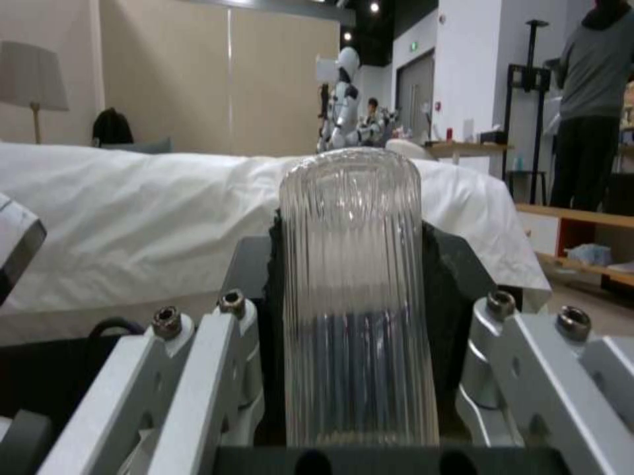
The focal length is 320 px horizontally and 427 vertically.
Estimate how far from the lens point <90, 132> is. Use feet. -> 11 ft.
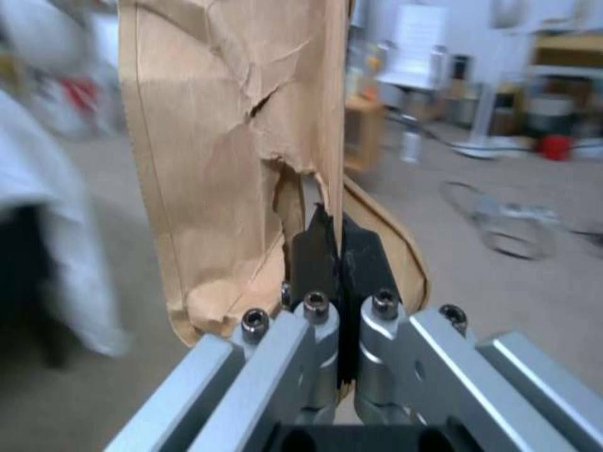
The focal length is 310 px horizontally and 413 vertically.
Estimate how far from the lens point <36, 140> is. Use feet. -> 2 ft.
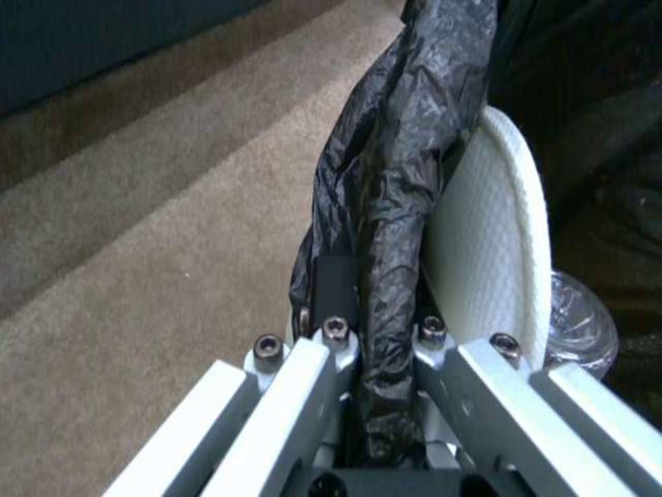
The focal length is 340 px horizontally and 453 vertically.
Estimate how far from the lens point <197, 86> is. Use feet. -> 2 ft.
